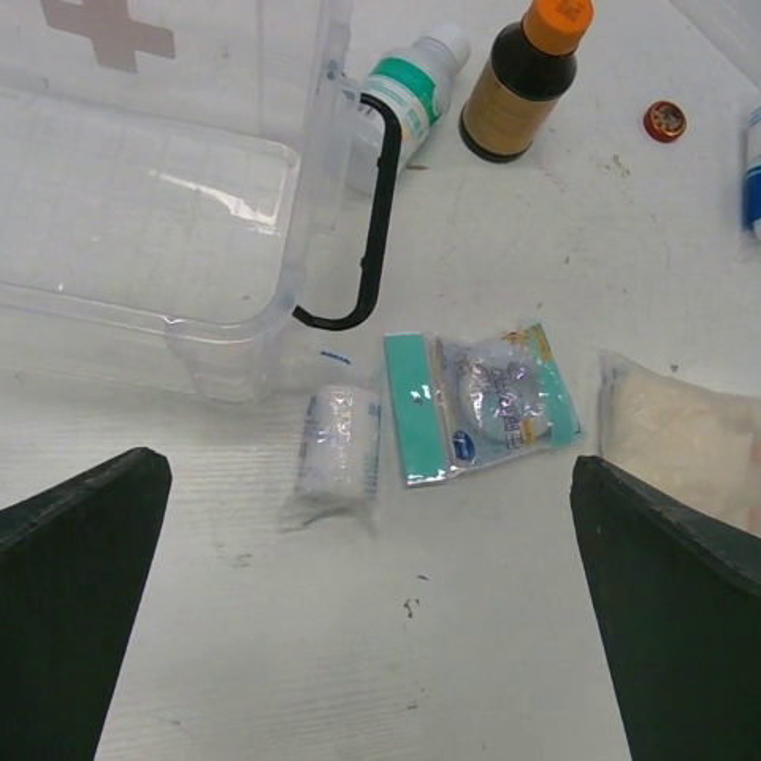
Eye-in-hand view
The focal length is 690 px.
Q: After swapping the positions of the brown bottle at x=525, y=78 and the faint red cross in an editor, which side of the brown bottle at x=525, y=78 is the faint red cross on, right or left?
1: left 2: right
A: 2: right
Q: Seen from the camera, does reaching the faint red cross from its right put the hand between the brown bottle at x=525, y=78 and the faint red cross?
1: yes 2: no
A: 1: yes
